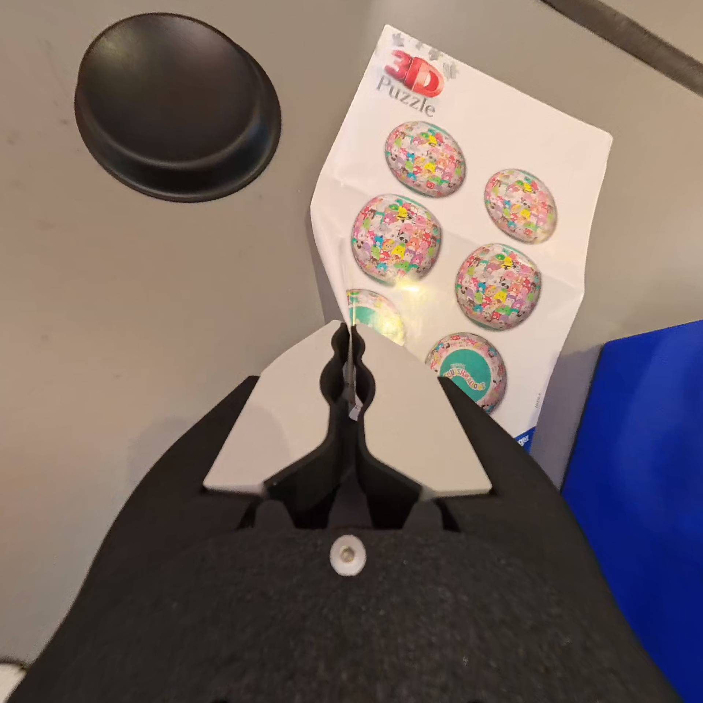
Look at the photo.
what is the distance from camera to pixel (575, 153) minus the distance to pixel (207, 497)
11 centimeters

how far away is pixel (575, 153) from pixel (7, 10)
30 centimeters

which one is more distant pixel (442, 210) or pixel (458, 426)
Pixel (442, 210)

